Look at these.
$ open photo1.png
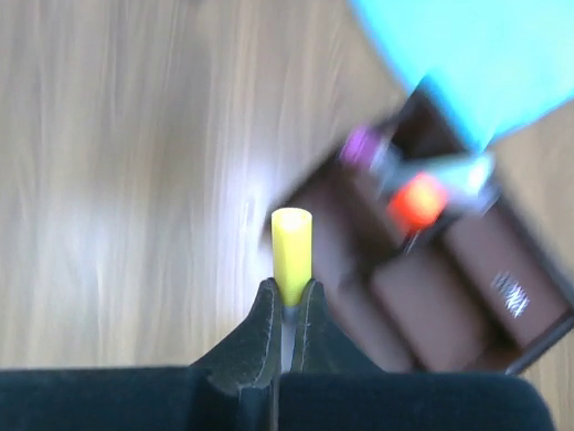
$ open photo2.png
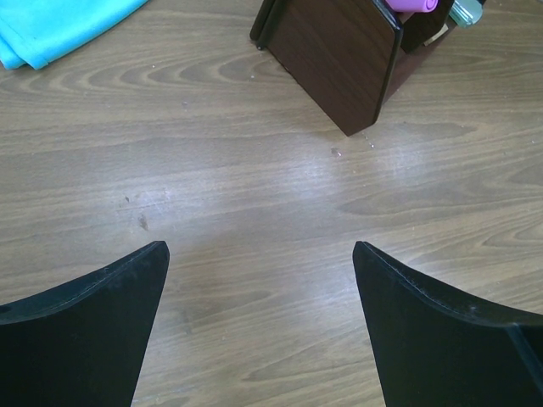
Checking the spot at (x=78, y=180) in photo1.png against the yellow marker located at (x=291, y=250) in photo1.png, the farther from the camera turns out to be the spot at (x=78, y=180) in photo1.png.
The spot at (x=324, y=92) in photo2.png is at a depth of 303 mm.
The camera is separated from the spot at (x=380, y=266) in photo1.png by 291 mm.
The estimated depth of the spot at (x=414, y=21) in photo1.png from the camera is 484 mm.
